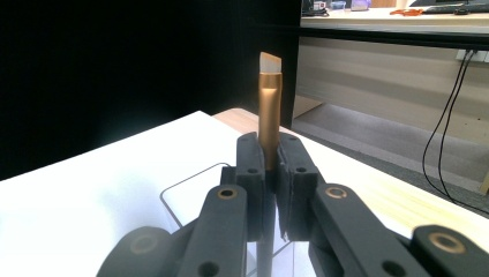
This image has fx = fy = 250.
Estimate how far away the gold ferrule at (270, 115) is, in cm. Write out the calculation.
True size ~ 3.5 cm
Endpoints: (270, 73), (270, 170)
Size in the image = 170 - 73 = 97 px
Distance from the camera = focal length * true size / size in the image = 250 * 3.5 / 97 = 9.0 cm
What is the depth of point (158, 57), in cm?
83.7
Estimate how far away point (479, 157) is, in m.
1.313
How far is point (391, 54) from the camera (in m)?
1.160
